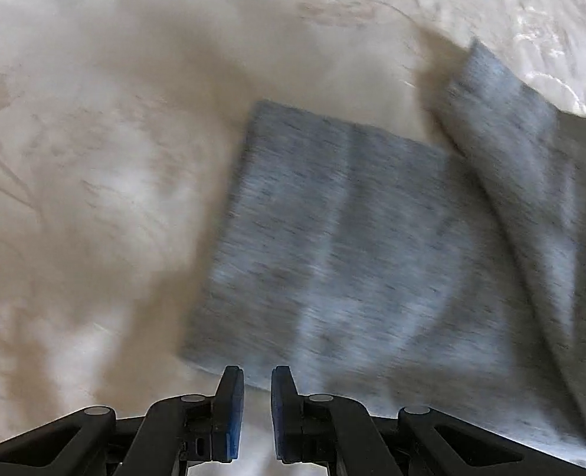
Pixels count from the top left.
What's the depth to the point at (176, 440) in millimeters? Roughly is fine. 76 mm.
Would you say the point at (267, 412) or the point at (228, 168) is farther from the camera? The point at (228, 168).
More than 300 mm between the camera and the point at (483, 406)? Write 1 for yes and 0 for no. 0
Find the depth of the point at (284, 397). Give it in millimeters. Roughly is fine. 108 mm.
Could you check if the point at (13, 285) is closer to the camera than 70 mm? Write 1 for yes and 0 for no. 0
